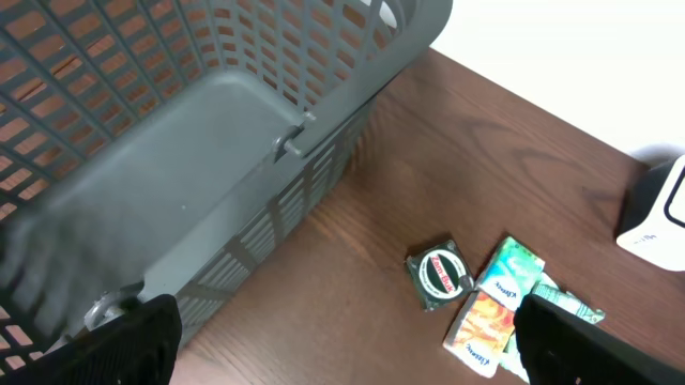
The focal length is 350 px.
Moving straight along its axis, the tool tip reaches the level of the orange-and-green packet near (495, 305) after 22.1 centimeters.
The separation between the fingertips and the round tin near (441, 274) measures 32.9 centimeters.
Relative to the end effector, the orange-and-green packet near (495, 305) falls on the right.
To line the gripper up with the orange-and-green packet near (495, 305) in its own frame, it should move 16.7 centimeters right and 21.0 centimeters down.
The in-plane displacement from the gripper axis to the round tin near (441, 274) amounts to 11.1 centimeters right and 18.7 centimeters down.
